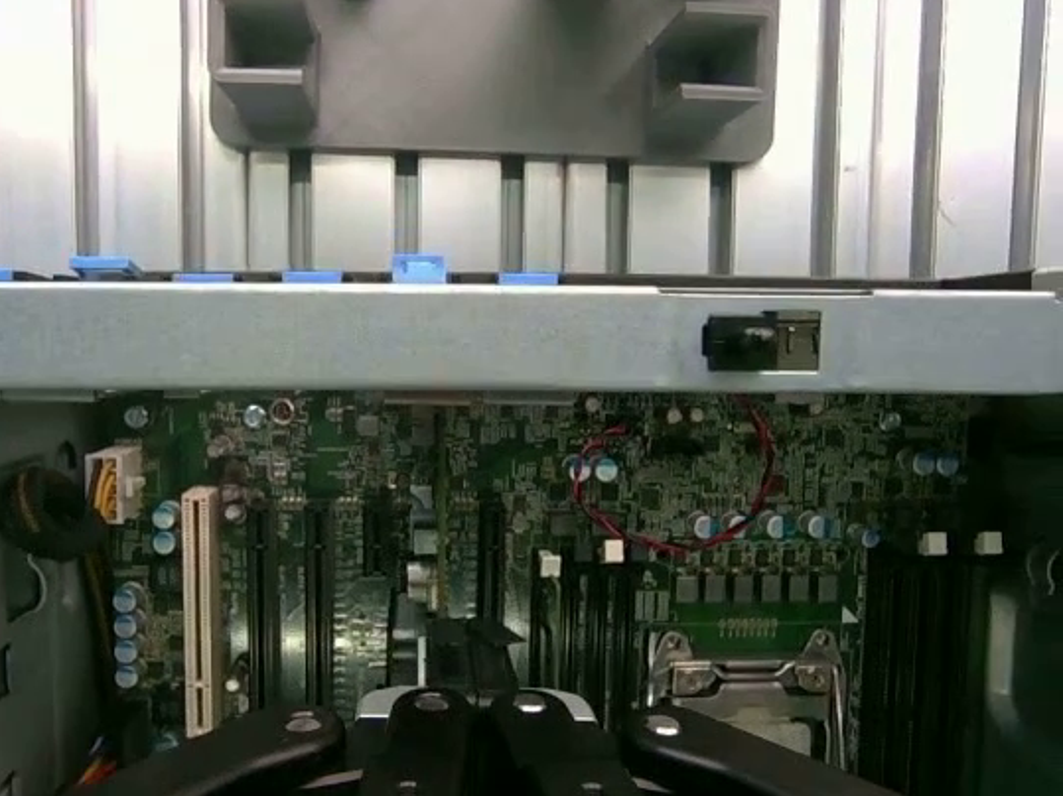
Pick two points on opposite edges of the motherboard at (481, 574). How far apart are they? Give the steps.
True span ~ 27.3 cm
Endpoints: (113, 570), (864, 580)
Apparent span = sqrt((864 - 113)**2 + (580 - 570)**2) = 751 px
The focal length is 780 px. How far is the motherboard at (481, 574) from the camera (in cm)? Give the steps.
Distance from the camera = focal length * true span / apparent span = 780 * 27.3 / 751 = 28.4 cm
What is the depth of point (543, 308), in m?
0.124
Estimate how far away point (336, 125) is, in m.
0.283
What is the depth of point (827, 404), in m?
0.279
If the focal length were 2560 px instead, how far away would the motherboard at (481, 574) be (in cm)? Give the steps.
Distance from the camera = focal length * true span / apparent span = 2560 * 27.3 / 751 = 93.1 cm
